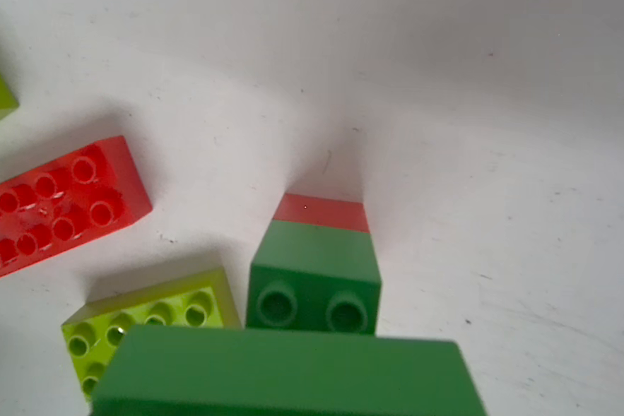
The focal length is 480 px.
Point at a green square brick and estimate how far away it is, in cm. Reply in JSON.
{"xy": [312, 270], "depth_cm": 11.1}
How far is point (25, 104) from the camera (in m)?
0.194
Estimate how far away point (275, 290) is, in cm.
10.8
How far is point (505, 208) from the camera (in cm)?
18.2
